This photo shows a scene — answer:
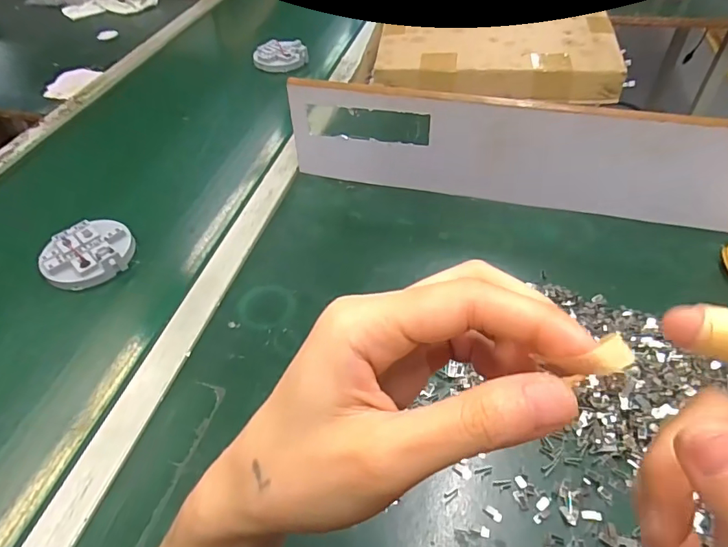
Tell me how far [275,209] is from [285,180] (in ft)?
0.197

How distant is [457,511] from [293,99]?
49.0cm

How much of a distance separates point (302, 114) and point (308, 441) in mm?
531

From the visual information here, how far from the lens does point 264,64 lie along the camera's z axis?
920 millimetres

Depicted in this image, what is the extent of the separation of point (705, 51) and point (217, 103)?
4.574ft

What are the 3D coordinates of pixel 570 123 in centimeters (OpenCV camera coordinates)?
(23.3, -16.9, 53.3)

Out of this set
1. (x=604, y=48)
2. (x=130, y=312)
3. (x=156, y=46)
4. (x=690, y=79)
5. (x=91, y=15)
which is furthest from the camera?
(x=690, y=79)

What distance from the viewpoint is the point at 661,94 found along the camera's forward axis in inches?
59.00

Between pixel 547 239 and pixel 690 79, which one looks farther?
pixel 690 79

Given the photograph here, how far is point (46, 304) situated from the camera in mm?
534

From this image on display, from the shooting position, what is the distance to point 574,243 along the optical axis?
0.565 metres

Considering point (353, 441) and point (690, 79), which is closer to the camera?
point (353, 441)

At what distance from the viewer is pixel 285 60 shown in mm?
914

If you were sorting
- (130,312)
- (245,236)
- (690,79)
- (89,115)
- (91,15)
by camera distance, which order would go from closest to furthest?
(130,312) → (245,236) → (89,115) → (91,15) → (690,79)

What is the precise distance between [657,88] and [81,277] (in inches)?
66.35

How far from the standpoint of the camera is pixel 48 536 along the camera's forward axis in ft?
1.183

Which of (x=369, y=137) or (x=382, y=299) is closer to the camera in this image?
(x=382, y=299)

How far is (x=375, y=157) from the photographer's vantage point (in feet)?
2.021

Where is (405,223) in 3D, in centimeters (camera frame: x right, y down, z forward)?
(5.1, -6.2, 59.0)

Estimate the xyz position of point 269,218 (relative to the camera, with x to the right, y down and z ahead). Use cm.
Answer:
(-12.1, -7.0, 60.6)

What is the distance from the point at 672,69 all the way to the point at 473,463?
1575 mm

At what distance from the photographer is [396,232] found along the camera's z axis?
0.585 metres

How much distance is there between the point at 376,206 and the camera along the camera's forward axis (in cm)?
61.3
